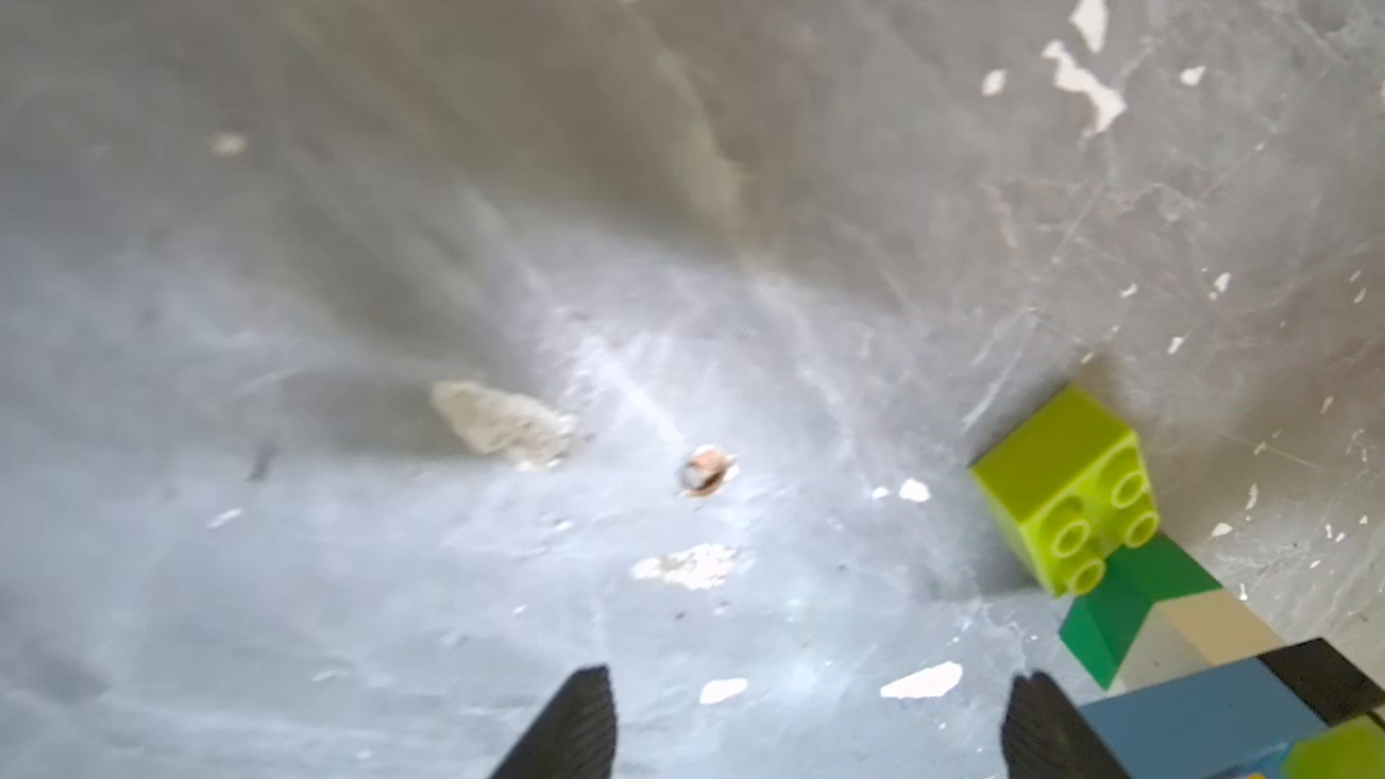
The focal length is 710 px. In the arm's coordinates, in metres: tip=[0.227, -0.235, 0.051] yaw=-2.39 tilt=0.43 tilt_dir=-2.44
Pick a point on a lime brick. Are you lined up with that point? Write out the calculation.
Lime brick: pixel (1357, 778)
Going straight down, the gripper lands at: (693, 493)
Offset right in the image ≈ 0.120 m
Offset up in the image ≈ -0.064 m
Image right, in the arm's axes = (cos(yaw), sin(yaw)) = (cos(-2.39), sin(-2.39)) = (-0.731, -0.683)
Image up, in the arm's axes = (-sin(yaw), cos(yaw)) = (0.683, -0.731)
Move = offset right · image right + offset up · image up = 0.120 · (-0.731, -0.683) + (-0.064) · (0.683, -0.731) = (-0.131, -0.035) m
Goal = tip + move = (0.227, -0.235) + (-0.131, -0.035) = (0.096, -0.270) m
Length of the move = √((-0.131)² + (-0.035)²) = 0.136 m
Lined up (within 0.02 m)? 0.136 ≥ 0.02, so no
